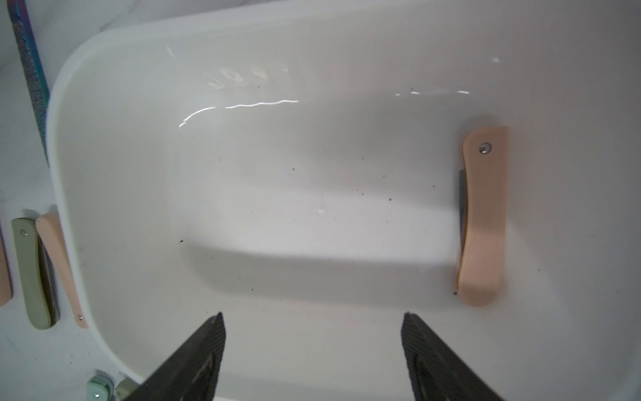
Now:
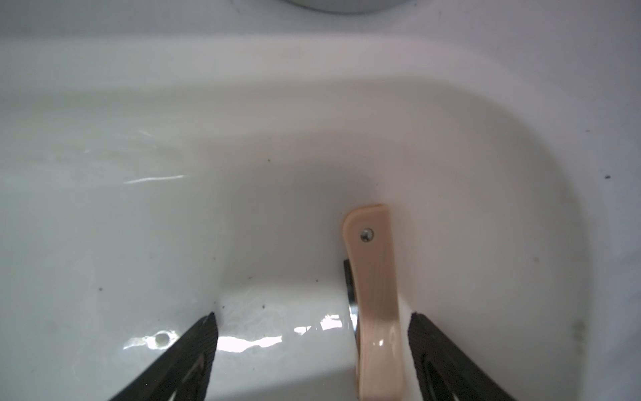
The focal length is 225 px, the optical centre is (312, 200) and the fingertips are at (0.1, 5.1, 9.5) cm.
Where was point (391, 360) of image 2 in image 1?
[493, 258]
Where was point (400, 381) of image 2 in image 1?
[499, 278]
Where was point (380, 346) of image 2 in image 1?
[484, 244]
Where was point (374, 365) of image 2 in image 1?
[476, 259]
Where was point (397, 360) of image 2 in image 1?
[498, 260]
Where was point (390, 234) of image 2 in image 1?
[506, 149]
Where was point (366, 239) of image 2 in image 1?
[484, 151]
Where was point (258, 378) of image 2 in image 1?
[376, 252]
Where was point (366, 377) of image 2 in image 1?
[467, 269]
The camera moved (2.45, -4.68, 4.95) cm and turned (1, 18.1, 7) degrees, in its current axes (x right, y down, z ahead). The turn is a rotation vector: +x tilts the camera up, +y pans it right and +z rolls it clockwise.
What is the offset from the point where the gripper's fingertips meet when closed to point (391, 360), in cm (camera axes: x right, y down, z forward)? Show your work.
Same point in image 1: (493, 258)
Lens distortion: small
Corrected for the turn = (493, 258) rotated by (-1, -18.1, -7) degrees = (402, 237)
Shift in y = 237 - 360 = -123 px
Pixels from centre = 237 - 200 = 37 px
Depth = (focal length * move down - pixels from centre * move ahead) / shift = (225 * (-4.68) - 37 * 4.95) / (-123) = (-1053 - 183.15) / (-123) = -1236.15 / (-123) = 10.1 cm
Right of the camera ≈ 3.5 cm
Down from the camera ≈ 6.7 cm
From the fingertips = (right, down, depth) - fingertips = (3.5, 6.7, 10.1) - (0.1, 5.1, 9.5) = (3.4, 1.6, 0.6) cm
If I closed now, would that point be between the fingertips? maybe
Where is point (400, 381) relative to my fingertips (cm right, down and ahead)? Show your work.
Same point in image 1: (499, 278)
Lens distortion: small
Corrected for the turn = (499, 278) rotated by (-1, -18.1, -7) degrees = (408, 253)
Shift in y = 253 - 381 = -128 px
Pixels from centre = 253 - 200 = 53 px
Depth = (focal length * move down - pixels from centre * move ahead) / shift = (225 * (-4.68) - 53 * 4.95) / (-128) = (-1053 - 262.35) / (-128) = -1315.35 / (-128) = 10.3 cm
Right of the camera ≈ 4.0 cm
Down from the camera ≈ 7.8 cm
From the fingertips = (right, down, depth) - fingertips = (4.0, 7.8, 10.3) - (0.1, 5.1, 9.5) = (3.9, 2.7, 0.8) cm
If I closed now, would that point be between the fingertips? no
